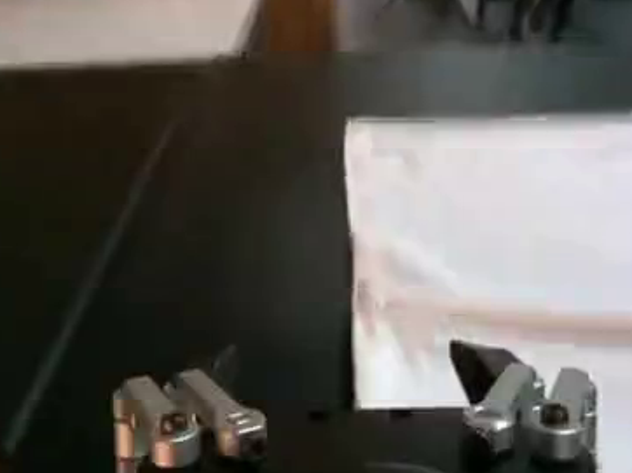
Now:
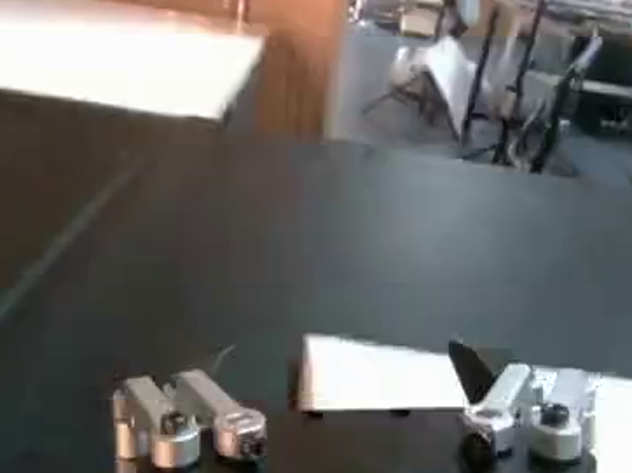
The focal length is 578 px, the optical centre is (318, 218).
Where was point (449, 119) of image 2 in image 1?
[460, 7]
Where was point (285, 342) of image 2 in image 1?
[323, 204]
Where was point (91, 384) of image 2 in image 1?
[199, 248]
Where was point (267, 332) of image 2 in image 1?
[310, 199]
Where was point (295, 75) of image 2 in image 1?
out of view
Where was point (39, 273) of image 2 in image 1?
[141, 190]
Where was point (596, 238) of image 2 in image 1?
[564, 90]
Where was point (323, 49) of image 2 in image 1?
out of view
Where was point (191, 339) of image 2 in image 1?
[257, 212]
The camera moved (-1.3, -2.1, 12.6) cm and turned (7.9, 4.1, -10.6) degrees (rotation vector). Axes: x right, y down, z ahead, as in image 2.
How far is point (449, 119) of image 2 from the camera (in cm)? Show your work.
In image 1: (460, 7)
Lens distortion: small
Corrected for the turn = (460, 7) rotated by (-7.9, -4.1, 10.6) degrees = (440, 120)
Parallax in x = 440 - 449 = -9 px, too small to triangulate
Depth by eye ~ 360.1 cm
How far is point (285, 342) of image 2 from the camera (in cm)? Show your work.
In image 1: (323, 204)
Lens distortion: small
Corrected for the turn = (323, 204) rotated by (-7.9, -4.1, 10.6) degrees = (277, 281)
Parallax in y = 281 - 342 = -61 px
Pixels from centre = 281 - 218 = 63 px
Depth = (focal length * move down - pixels from centre * move ahead) / parallax = (578 * (-2.1) - 63 * 12.6) / (-61) = (-1213.8 - 793.8) / (-61) = -2007.6 / (-61) = 32.9 cm
